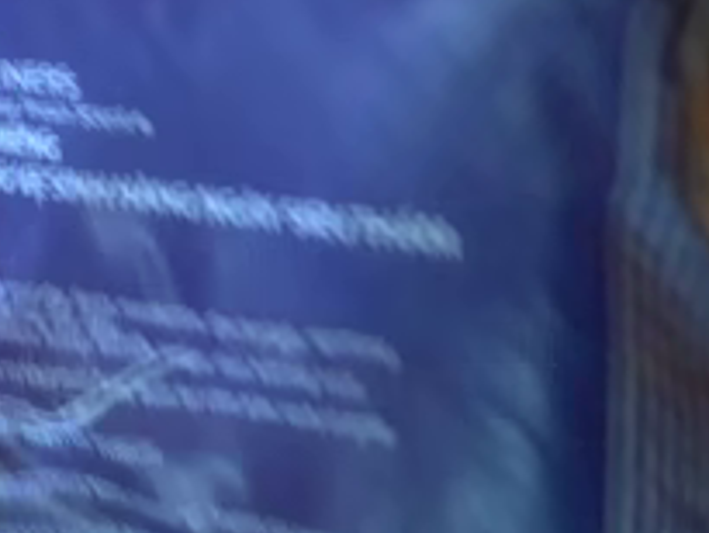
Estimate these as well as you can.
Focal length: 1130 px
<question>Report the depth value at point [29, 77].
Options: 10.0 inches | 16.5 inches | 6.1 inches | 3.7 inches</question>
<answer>3.7 inches</answer>
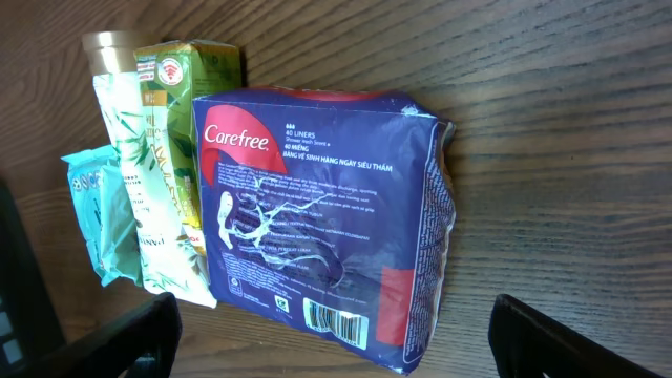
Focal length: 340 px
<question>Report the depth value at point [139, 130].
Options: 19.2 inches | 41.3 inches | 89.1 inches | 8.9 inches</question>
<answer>8.9 inches</answer>
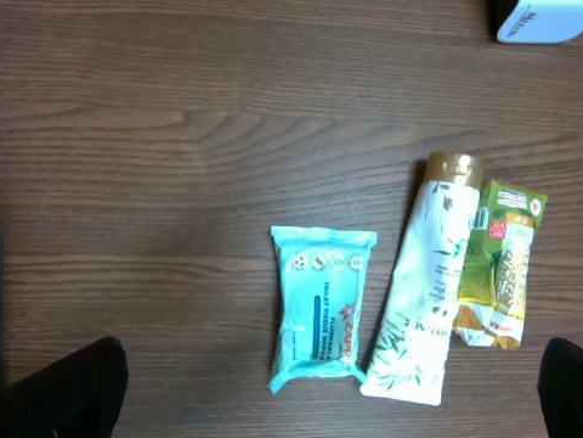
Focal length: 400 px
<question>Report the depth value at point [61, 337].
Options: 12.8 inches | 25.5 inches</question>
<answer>12.8 inches</answer>
